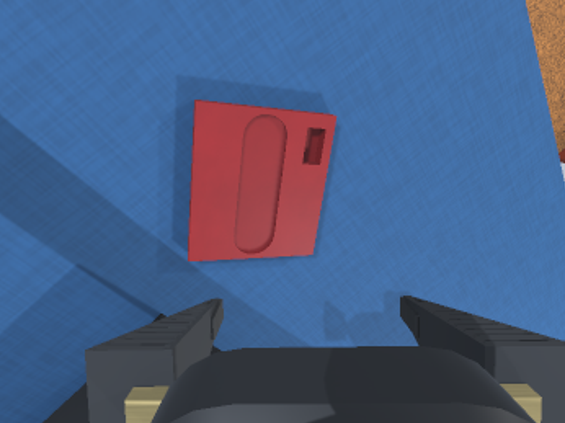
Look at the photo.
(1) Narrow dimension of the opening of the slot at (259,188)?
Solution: Approximately 4.5 cm.
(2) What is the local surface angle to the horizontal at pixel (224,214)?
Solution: Approximately 0 degrees.
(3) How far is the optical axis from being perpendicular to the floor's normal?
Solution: Approximately 60 degrees.
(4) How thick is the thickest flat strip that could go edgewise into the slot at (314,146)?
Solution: Approximately 2.1 cm.
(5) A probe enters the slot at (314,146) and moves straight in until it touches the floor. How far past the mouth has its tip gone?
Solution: Approximately 1.4 cm.
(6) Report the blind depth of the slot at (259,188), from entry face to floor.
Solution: Approximately 0.4 cm.
